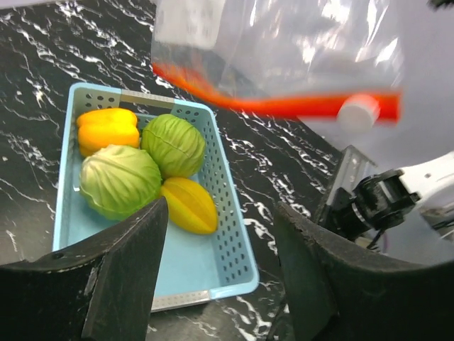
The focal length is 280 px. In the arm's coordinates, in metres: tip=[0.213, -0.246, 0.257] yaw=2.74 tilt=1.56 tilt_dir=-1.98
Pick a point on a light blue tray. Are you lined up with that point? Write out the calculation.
Light blue tray: pixel (203, 268)
Going straight down, the gripper lands at: (127, 309)
Offset right in the picture ≈ 0.088 m
Offset up in the picture ≈ 0.060 m
Picture right, in the arm's axes = (cos(yaw), sin(yaw)) = (cos(2.74), sin(2.74)) = (-0.920, 0.391)
Picture up, in the arm's axes = (-sin(yaw), cos(yaw)) = (-0.391, -0.920)
Move = offset right × picture right + offset up × picture up = 0.088 × (-0.920, 0.391) + 0.060 × (-0.391, -0.920) = (-0.104, -0.021) m
Goal = tip + move = (0.213, -0.246) + (-0.104, -0.021) = (0.109, -0.267) m
Distance to move = √((-0.104)² + (-0.021)²) = 0.106 m
Lined up (within 0.02 m)? 0.106 ≥ 0.02, so no
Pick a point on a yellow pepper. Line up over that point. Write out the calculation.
Yellow pepper: pixel (112, 126)
Going straight down, the gripper lands at: (127, 309)
Offset right in the picture ≈ -0.079 m
Offset up in the picture ≈ 0.207 m
Picture right, in the arm's axes = (cos(yaw), sin(yaw)) = (cos(2.74), sin(2.74)) = (-0.920, 0.391)
Picture up, in the arm's axes = (-sin(yaw), cos(yaw)) = (-0.391, -0.920)
Move = offset right × picture right + offset up × picture up = -0.079 × (-0.920, 0.391) + 0.207 × (-0.391, -0.920) = (-0.008, -0.221) m
Goal = tip + move = (0.213, -0.246) + (-0.008, -0.221) = (0.205, -0.467) m
Distance to move = √((-0.008)² + (-0.221)²) = 0.221 m
Lined up to begin with (within 0.02 m)? 0.221 ≥ 0.02, so no
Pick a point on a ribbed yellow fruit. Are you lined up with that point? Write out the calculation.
Ribbed yellow fruit: pixel (191, 205)
Going straight down, the gripper lands at: (127, 309)
Offset right in the picture ≈ 0.050 m
Offset up in the picture ≈ 0.128 m
Picture right, in the arm's axes = (cos(yaw), sin(yaw)) = (cos(2.74), sin(2.74)) = (-0.920, 0.391)
Picture up, in the arm's axes = (-sin(yaw), cos(yaw)) = (-0.391, -0.920)
Move = offset right × picture right + offset up × picture up = 0.050 × (-0.920, 0.391) + 0.128 × (-0.391, -0.920) = (-0.096, -0.098) m
Goal = tip + move = (0.213, -0.246) + (-0.096, -0.098) = (0.117, -0.344) m
Distance to move = √((-0.096)² + (-0.098)²) = 0.137 m
Lined up (within 0.02 m)? 0.137 ≥ 0.02, so no
